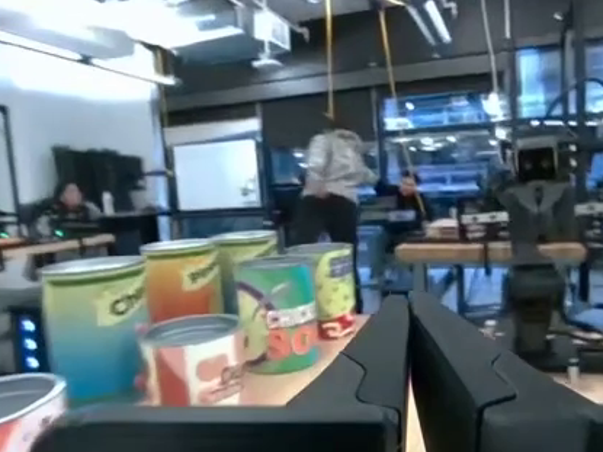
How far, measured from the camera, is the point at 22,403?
238mm

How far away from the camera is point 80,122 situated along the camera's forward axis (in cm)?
482.6

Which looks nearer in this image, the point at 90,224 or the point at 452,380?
the point at 452,380

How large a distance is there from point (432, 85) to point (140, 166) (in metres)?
3.188

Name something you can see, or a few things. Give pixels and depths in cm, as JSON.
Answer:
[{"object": "cans", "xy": [182, 321], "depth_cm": 33.4}]

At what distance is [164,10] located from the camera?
14.451ft

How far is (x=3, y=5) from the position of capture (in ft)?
13.223

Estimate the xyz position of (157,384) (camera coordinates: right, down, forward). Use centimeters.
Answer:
(-8.5, 9.5, 29.3)

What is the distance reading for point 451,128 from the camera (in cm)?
459.7

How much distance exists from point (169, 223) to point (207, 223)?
0.401 metres

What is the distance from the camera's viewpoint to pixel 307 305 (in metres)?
0.382

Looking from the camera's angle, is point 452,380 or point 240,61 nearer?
point 452,380

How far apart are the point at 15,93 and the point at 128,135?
42.01 inches

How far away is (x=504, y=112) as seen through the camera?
172.98 inches

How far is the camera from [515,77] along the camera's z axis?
14.230ft

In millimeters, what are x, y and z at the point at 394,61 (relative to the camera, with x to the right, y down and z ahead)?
(976, -1711, 4831)

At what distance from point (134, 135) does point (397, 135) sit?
9.172 feet
